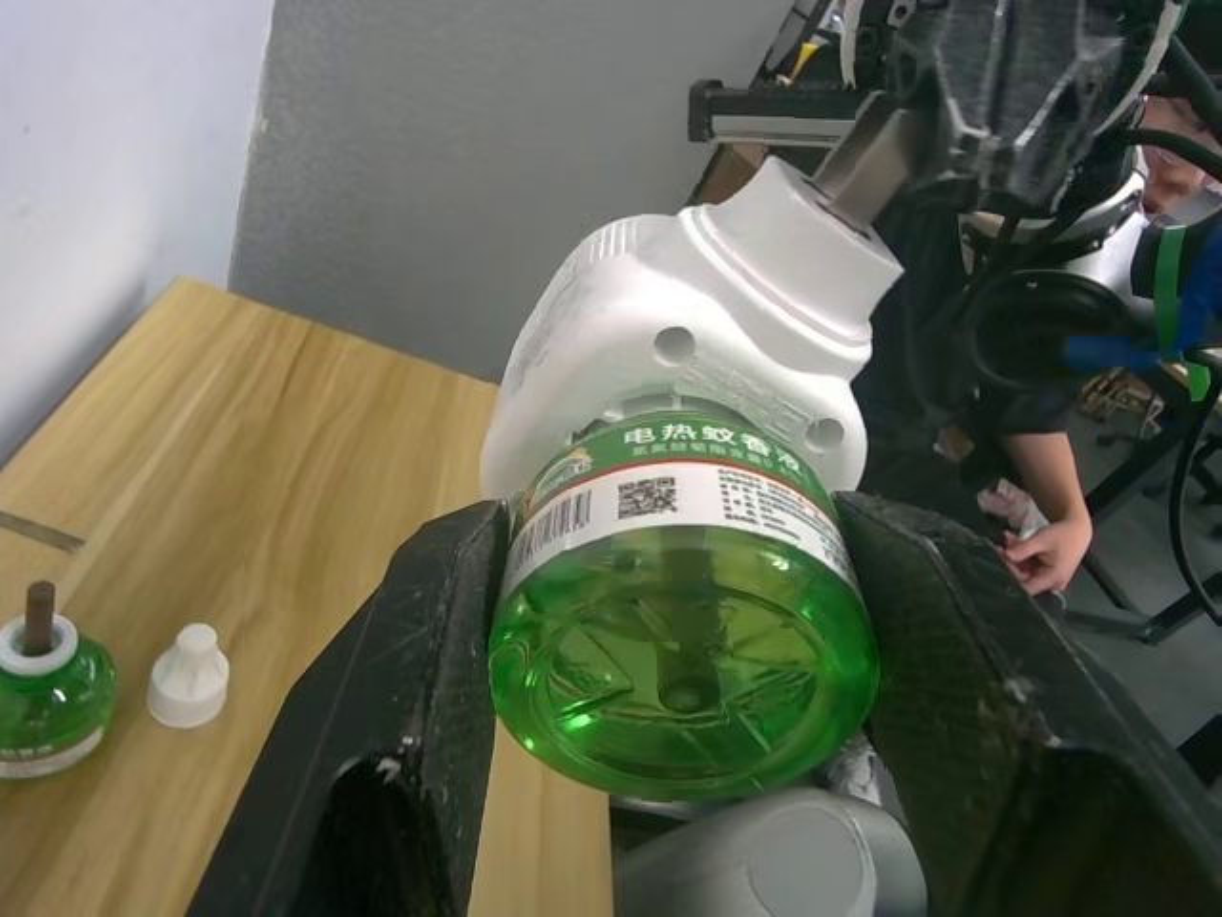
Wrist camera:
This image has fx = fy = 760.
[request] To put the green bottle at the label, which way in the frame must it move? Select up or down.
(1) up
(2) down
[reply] 1
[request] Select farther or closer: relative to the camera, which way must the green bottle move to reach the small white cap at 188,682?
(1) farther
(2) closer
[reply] 1
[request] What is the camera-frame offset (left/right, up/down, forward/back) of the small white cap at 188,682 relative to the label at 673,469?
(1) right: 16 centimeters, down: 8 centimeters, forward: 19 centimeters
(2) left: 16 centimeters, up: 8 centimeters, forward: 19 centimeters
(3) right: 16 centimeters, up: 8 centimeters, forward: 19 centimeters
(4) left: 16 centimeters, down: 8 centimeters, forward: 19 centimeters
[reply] 4
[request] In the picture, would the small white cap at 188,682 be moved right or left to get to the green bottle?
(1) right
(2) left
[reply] 1
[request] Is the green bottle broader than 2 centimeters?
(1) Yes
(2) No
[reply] 1
